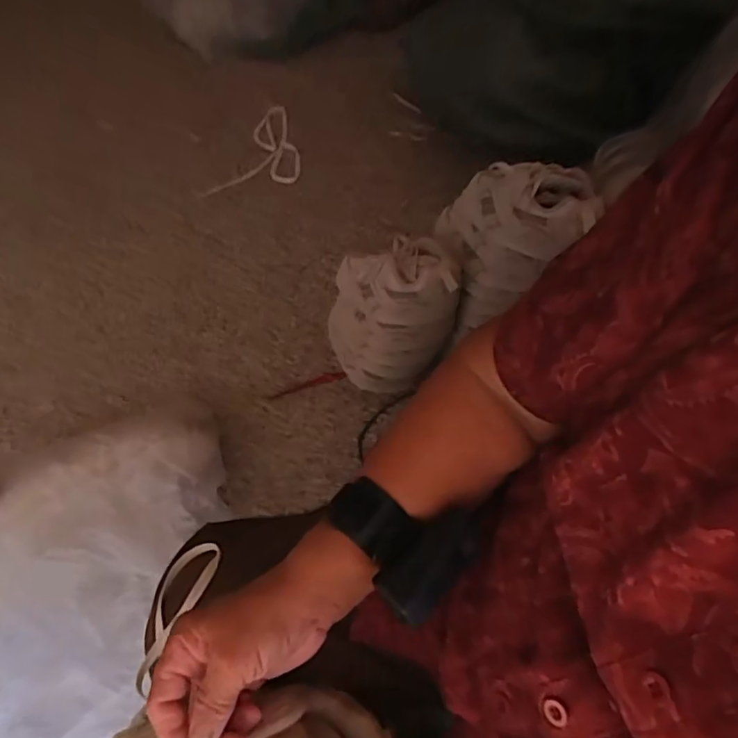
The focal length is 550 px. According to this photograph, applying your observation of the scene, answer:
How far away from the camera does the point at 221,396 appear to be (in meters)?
0.963

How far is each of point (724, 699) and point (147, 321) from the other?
3.359ft

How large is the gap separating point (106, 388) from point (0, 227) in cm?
48.8

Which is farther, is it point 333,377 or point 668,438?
point 333,377

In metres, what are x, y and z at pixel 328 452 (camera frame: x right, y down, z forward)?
(-0.067, 0.137, 0.912)

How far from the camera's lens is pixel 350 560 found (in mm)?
343

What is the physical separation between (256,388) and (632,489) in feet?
2.608

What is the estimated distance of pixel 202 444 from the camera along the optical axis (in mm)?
786

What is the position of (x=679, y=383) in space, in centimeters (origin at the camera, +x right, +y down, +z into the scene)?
(12.3, 0.6, 22.0)

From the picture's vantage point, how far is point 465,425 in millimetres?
354

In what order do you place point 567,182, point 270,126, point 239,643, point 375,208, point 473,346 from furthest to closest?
1. point 270,126
2. point 375,208
3. point 567,182
4. point 473,346
5. point 239,643

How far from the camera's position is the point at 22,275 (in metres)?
1.108

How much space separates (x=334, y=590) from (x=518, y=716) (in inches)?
4.88

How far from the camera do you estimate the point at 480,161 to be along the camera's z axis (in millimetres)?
1049

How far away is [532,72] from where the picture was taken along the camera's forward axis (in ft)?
2.985

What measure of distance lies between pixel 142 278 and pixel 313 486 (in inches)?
21.78

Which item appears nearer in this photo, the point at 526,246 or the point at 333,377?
the point at 526,246

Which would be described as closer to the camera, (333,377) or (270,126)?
(333,377)

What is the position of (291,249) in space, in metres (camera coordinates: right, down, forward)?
(-0.154, -0.238, 1.096)

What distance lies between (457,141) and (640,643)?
3.324ft

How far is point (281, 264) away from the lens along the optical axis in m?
1.080

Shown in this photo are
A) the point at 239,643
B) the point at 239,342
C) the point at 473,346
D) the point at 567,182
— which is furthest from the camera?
the point at 239,342

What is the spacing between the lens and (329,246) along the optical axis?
3.539 ft
